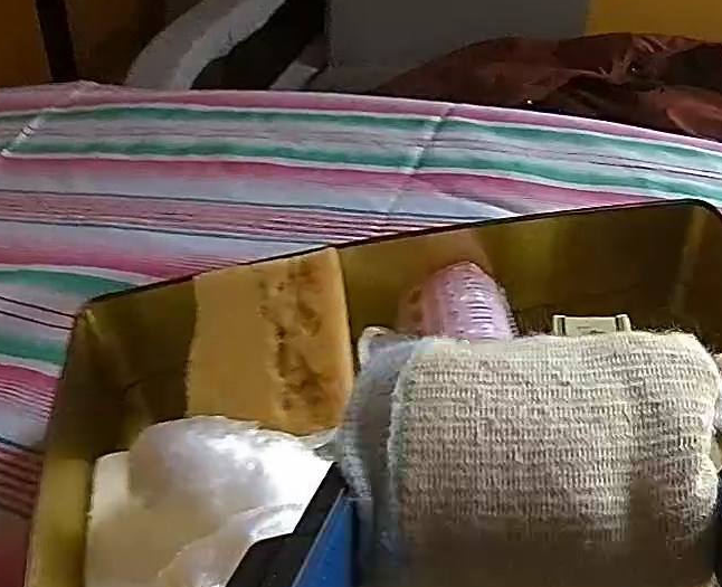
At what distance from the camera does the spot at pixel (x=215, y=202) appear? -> 40 cm
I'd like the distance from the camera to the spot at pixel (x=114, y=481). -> 24 cm
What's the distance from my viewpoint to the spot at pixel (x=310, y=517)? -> 10 cm
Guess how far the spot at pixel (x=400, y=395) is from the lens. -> 12 cm
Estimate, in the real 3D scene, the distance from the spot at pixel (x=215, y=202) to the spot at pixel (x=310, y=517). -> 32 cm
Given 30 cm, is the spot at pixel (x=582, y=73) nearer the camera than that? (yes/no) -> no
